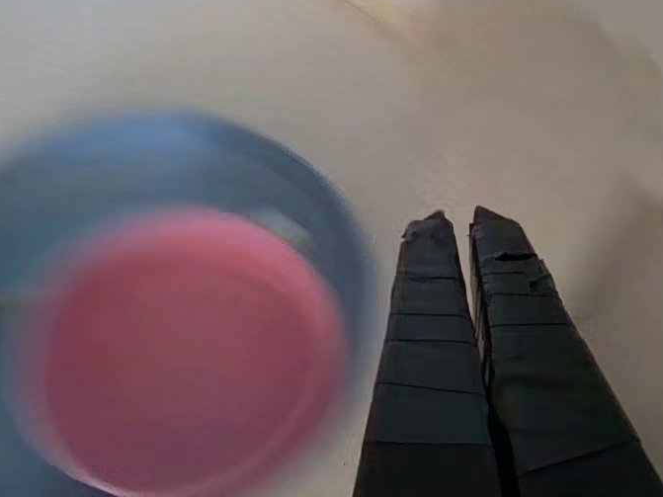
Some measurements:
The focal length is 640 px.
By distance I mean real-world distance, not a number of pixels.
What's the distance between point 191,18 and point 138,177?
They're about 12.8 cm apart.
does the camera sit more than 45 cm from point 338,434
No.
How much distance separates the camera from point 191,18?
Its depth is about 42.2 cm.
